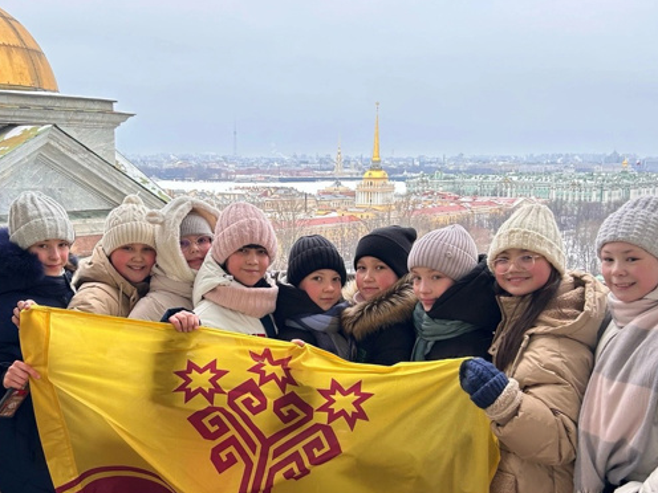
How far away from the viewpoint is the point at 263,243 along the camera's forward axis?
10.5 ft

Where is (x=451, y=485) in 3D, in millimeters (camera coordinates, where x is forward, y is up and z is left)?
(2806, -949, -483)

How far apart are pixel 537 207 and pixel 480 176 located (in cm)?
3277

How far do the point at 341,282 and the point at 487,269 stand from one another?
0.74 m

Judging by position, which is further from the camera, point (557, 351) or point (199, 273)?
point (199, 273)

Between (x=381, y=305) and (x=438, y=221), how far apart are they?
19.4m

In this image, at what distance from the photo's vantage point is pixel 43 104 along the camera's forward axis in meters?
13.2

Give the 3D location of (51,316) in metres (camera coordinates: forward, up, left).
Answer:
(2.99, -0.31, 1.22)

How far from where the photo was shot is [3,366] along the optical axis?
9.41 feet

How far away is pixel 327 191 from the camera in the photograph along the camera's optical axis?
39578 millimetres

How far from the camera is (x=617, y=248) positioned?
2.51 meters

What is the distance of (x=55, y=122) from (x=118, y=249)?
1114cm

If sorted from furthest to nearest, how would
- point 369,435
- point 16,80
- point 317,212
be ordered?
point 317,212 > point 16,80 > point 369,435

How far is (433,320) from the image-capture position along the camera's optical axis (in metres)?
2.99

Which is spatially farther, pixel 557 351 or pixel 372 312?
pixel 372 312

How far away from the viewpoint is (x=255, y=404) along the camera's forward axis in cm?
301

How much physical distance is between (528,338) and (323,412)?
881 mm

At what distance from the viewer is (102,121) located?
1393cm

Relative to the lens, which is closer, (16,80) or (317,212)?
(16,80)

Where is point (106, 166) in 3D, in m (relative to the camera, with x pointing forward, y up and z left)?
(12.51, 1.46, 4.02)

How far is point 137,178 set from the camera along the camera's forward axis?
43.9 ft

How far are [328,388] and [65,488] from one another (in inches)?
49.9

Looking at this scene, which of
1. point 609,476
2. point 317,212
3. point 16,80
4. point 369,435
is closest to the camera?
point 609,476
